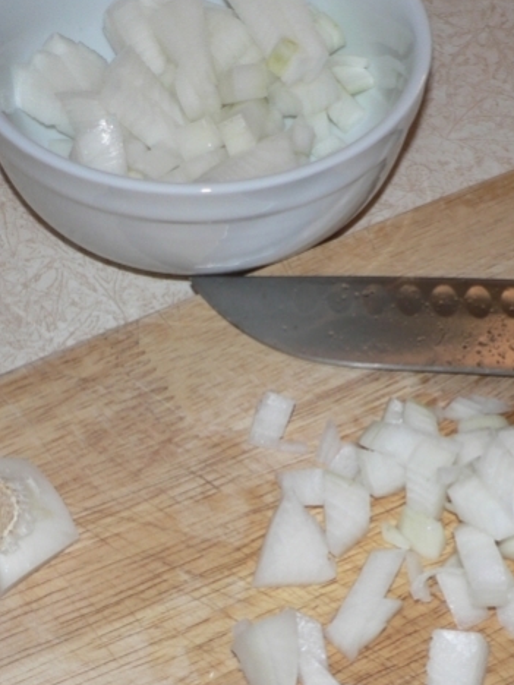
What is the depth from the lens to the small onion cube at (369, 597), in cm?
39.4
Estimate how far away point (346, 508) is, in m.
0.412
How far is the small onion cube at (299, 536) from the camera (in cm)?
40.1
